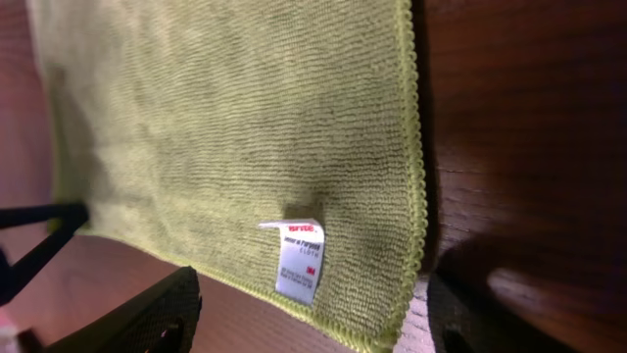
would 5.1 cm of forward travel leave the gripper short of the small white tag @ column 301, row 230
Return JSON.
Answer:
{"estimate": false}
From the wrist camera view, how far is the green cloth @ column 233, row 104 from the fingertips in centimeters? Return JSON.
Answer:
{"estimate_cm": 8.1}
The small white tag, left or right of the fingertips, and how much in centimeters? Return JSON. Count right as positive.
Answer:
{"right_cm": -0.4}
